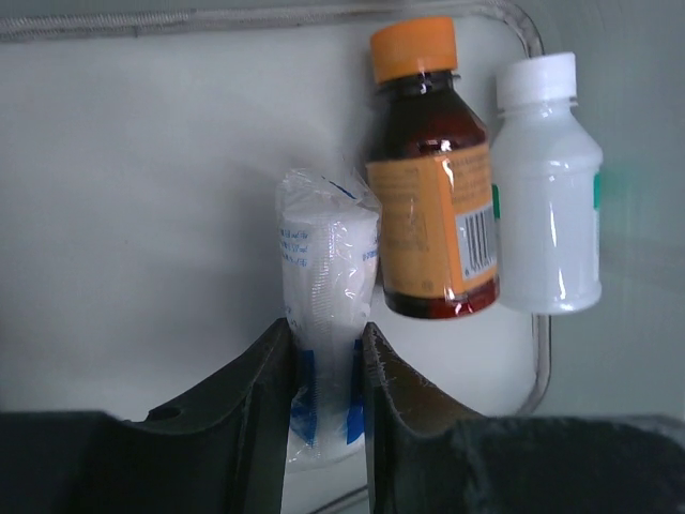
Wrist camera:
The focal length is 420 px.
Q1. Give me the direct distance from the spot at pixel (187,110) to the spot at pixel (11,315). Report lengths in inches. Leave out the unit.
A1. 3.4

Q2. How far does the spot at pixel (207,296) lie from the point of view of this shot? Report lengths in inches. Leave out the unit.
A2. 6.1

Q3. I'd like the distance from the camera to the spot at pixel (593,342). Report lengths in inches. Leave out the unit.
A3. 7.8

